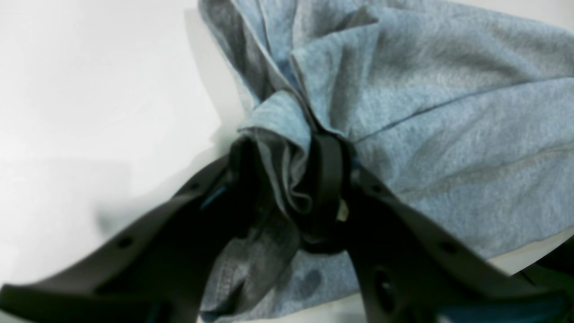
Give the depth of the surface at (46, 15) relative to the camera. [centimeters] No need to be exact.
9cm.
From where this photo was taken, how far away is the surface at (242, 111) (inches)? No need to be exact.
5in.
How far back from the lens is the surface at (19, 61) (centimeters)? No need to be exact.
9cm.
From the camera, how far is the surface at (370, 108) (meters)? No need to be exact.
0.13m.
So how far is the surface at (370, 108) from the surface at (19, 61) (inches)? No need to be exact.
6in.
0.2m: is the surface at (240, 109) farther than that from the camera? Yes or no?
No.
